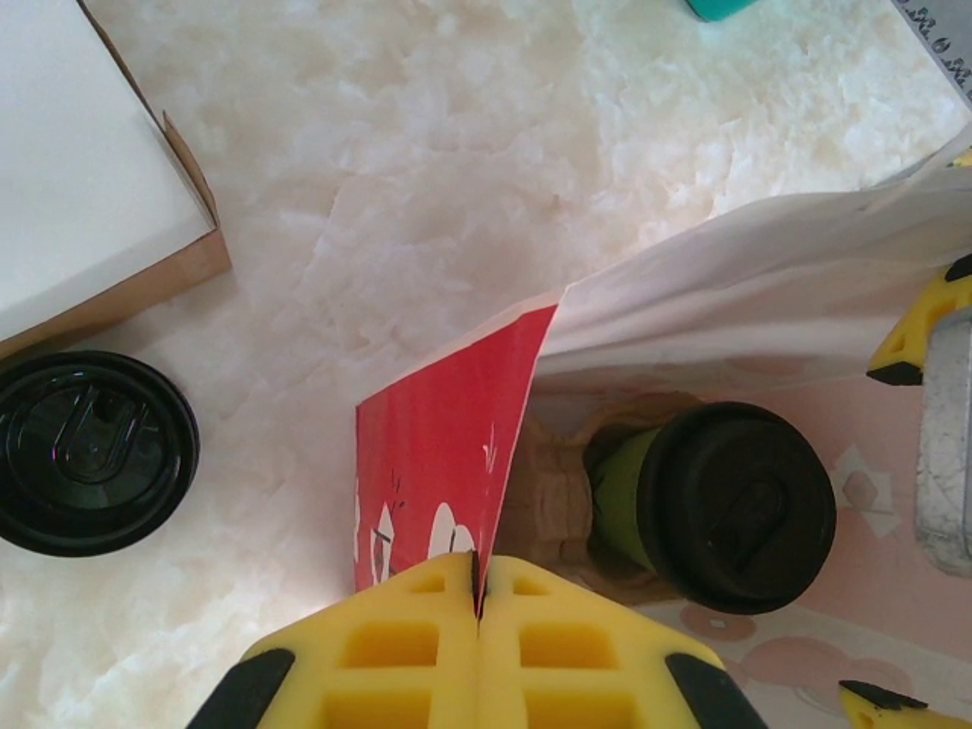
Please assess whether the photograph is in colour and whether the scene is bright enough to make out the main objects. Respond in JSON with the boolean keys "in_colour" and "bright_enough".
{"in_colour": true, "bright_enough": true}

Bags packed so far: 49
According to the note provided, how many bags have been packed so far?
A total of 49 bags have been packed so far.

I need the distance between the fingertips and the white box near (78, 167). Give it in centimeters.
27.4cm

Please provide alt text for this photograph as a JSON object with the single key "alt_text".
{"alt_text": "A view from above of yellow gripper fingers at the edge of an open red and white bag holding a lidded cup, on a pale marbled surface."}

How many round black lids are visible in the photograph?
Two black lids.

For the round black lid near (732, 508), what's the left/right correction for the gripper (centimeters)?
Right 10.1cm

